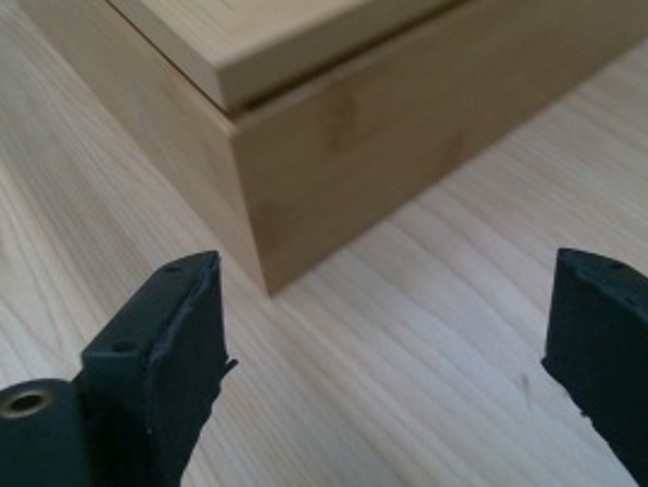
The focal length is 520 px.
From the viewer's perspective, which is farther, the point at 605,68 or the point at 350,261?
the point at 605,68

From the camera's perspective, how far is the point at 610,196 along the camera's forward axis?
7.63 inches

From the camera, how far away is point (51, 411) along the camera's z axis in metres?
0.063

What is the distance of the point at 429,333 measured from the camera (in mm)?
165

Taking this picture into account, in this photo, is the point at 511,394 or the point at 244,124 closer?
the point at 244,124

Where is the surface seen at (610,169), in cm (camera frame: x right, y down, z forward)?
(11.3, -2.9, 20.1)

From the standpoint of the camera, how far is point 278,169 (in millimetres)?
133

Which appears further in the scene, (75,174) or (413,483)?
(75,174)

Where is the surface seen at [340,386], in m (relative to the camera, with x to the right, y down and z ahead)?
(0.005, 0.043, 0.157)

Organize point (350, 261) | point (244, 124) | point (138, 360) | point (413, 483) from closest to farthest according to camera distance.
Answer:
point (138, 360)
point (244, 124)
point (413, 483)
point (350, 261)

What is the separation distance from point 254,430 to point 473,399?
0.065 m

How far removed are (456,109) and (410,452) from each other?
108mm

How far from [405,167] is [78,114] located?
14.7 centimetres

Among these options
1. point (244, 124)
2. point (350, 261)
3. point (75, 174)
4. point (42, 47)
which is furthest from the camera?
point (42, 47)

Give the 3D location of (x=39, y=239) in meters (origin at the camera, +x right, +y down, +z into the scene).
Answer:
(-0.102, -0.001, 0.191)

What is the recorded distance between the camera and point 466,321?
0.167 m

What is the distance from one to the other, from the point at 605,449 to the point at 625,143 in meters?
0.126

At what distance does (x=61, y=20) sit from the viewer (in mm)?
204

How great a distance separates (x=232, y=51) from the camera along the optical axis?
0.103 metres

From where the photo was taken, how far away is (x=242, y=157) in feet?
0.400

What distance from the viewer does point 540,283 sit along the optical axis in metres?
0.174

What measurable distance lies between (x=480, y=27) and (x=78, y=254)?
15.2 centimetres

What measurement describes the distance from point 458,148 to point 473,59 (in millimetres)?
40
